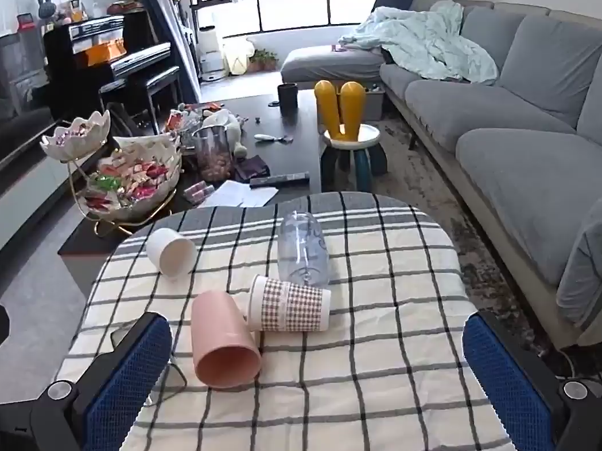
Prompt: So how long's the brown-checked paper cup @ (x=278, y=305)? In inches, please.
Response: about 3.6 inches

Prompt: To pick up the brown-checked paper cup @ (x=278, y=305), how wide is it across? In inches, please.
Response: about 2.2 inches

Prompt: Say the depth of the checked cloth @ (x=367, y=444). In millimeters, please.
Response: about 292 millimeters

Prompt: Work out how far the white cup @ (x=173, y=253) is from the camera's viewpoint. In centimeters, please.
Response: about 49.3 centimeters

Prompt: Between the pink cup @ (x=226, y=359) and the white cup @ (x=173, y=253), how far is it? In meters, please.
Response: about 0.197 meters

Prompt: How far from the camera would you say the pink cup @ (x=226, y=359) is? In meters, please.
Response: about 0.370 meters

